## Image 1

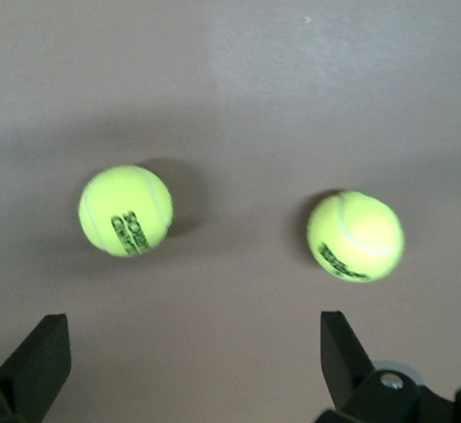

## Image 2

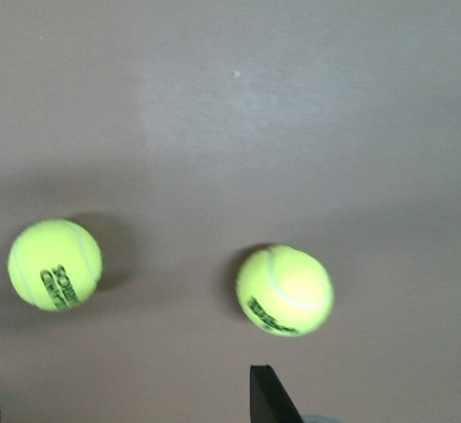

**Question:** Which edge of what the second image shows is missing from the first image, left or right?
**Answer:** Right

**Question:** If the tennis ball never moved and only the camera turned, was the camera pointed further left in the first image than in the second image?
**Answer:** Yes

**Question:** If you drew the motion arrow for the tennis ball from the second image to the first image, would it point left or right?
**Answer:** Right

